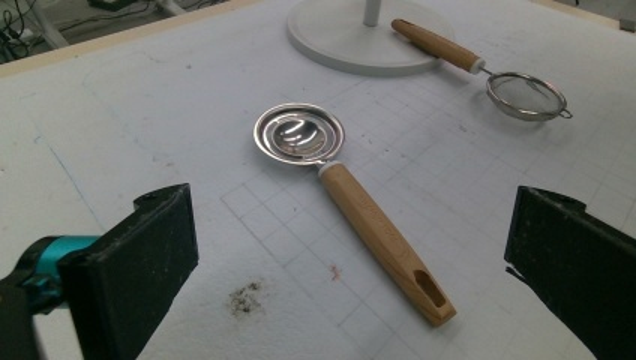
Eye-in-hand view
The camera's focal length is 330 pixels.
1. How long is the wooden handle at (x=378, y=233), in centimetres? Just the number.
12.1
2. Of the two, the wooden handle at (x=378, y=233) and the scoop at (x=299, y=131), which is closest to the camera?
wooden handle
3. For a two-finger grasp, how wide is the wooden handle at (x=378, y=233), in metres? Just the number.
0.021
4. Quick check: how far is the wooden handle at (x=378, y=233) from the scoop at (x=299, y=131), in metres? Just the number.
0.111
